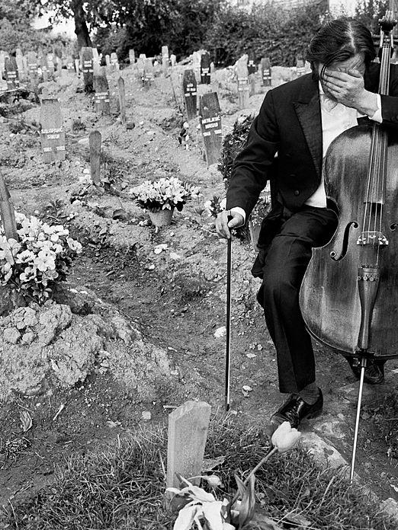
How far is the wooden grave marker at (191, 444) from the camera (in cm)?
203.9
